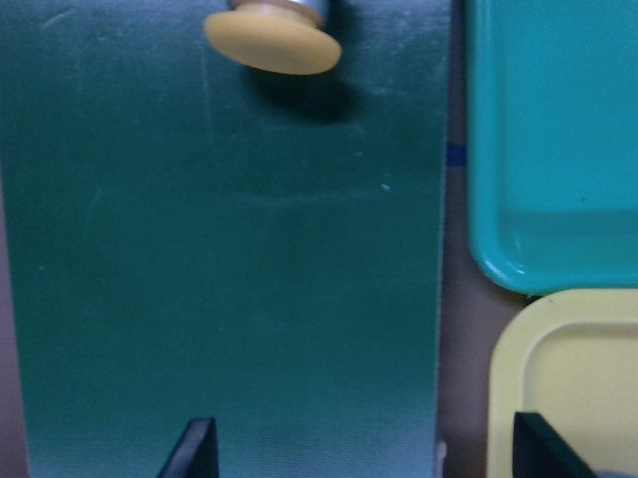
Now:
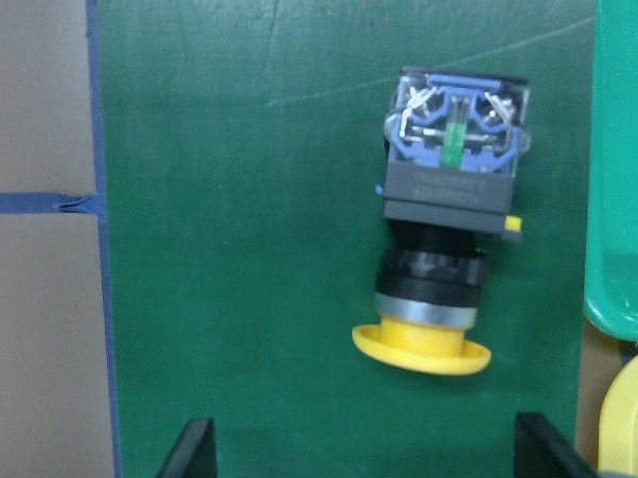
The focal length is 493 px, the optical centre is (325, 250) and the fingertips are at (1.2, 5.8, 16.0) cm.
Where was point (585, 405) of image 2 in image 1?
[477, 352]
